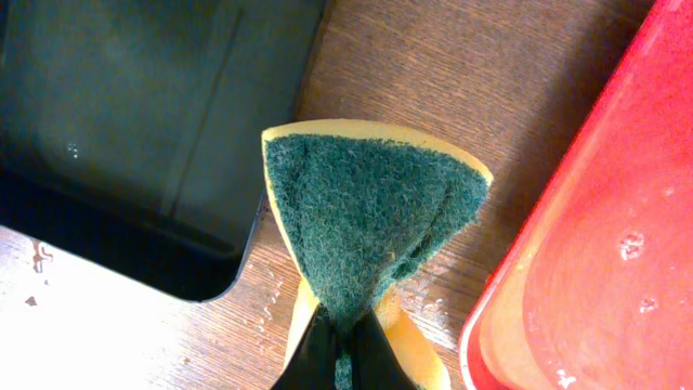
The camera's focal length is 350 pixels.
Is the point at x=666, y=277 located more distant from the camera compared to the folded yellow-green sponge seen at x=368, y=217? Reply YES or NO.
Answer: YES.
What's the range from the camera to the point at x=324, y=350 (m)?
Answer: Around 0.067m.
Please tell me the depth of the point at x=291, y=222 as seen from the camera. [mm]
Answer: Around 85mm.
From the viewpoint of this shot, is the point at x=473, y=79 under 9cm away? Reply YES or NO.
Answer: NO.
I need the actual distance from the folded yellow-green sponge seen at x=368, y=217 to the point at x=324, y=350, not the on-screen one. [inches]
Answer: Around 1.2in.
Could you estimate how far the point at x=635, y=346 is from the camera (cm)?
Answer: Around 18.7cm.
